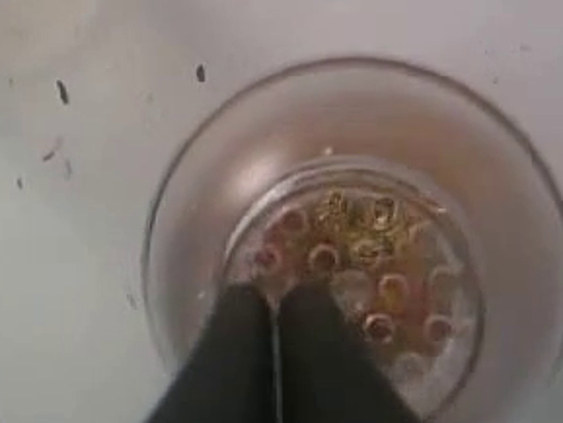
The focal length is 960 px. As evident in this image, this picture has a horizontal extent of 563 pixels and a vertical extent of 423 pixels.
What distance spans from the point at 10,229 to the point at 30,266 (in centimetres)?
1.6

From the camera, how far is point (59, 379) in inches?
14.04

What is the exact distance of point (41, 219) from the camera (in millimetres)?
356

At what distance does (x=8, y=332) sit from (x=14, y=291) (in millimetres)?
15

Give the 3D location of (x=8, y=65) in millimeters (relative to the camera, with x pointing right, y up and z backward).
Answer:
(-97, 52, -335)

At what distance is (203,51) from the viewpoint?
0.350 meters

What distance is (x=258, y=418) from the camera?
0.308 feet

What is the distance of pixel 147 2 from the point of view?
1.154 feet

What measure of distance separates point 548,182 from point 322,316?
0.249 meters

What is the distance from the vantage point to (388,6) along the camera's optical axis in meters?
0.345

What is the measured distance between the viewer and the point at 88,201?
35.5cm

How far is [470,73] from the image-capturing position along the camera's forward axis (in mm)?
343

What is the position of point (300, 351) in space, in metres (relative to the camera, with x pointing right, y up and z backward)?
(0.002, -0.014, -0.101)

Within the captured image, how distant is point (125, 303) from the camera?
355 mm

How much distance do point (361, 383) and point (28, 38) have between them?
259 mm

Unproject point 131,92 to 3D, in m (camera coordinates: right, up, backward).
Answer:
(-0.056, 0.044, -0.353)
